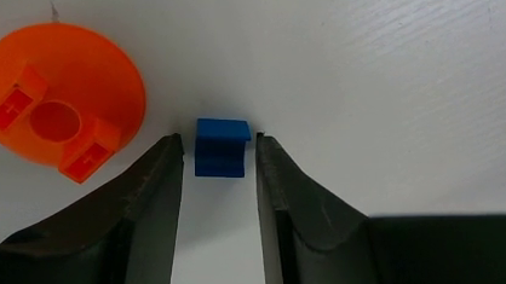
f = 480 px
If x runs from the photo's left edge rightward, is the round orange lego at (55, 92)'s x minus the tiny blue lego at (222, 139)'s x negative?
yes
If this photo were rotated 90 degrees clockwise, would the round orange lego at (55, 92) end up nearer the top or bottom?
top
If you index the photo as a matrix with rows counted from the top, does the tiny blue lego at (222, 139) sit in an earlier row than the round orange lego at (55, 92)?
no
